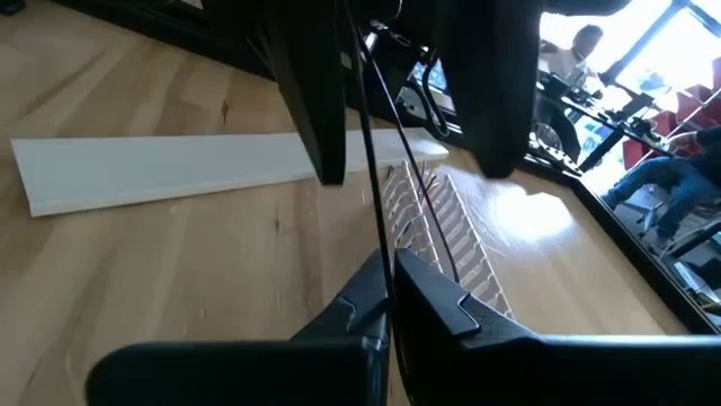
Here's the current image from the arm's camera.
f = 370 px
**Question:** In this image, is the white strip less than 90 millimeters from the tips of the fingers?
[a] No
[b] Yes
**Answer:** a

